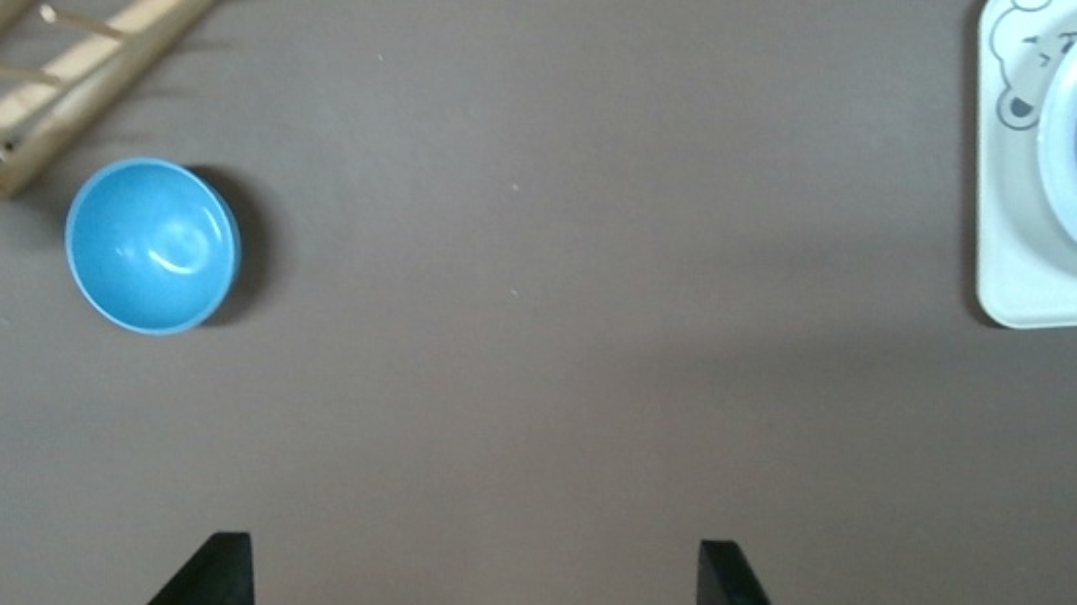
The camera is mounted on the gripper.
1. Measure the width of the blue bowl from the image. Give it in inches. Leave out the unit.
5.4
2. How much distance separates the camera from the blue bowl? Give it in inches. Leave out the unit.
24.5
